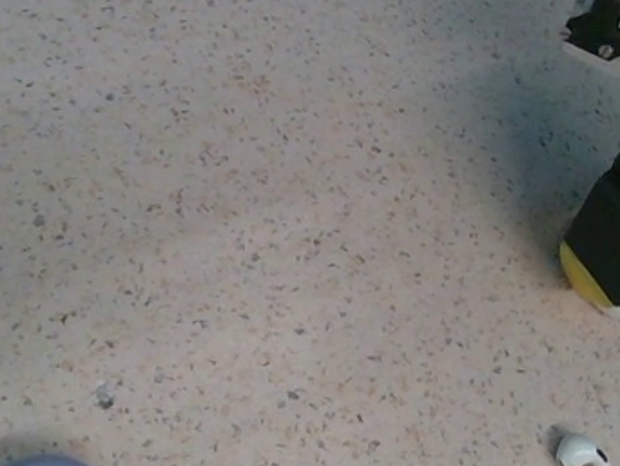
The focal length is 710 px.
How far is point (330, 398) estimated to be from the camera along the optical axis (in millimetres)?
279

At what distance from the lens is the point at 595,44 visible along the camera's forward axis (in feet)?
0.969

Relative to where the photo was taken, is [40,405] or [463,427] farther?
[463,427]

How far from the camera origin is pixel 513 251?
13.41 inches

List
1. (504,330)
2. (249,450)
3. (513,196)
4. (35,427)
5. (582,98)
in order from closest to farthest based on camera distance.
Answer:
(35,427) < (249,450) < (504,330) < (513,196) < (582,98)

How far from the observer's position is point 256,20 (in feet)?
1.102

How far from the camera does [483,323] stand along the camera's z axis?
0.319 m

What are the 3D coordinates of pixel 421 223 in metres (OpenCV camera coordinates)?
(0.051, -0.004, 0.327)

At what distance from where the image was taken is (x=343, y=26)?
355mm

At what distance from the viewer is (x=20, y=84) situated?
0.922 feet

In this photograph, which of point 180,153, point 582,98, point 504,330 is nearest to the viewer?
point 180,153

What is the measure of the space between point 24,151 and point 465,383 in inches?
8.07

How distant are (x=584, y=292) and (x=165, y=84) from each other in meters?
0.204

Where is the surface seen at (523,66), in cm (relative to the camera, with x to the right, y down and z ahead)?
(11.3, -8.8, 39.0)

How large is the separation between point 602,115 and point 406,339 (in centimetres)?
18.8

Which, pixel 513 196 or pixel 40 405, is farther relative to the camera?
pixel 513 196

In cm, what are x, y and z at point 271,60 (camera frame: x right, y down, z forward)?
(-1.8, -7.9, 33.0)

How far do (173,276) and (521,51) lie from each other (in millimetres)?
235

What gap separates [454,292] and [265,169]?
100 millimetres

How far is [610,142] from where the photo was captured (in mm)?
393

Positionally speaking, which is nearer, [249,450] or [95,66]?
[249,450]

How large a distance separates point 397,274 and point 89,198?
0.440 feet

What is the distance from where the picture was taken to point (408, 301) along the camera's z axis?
30.9cm
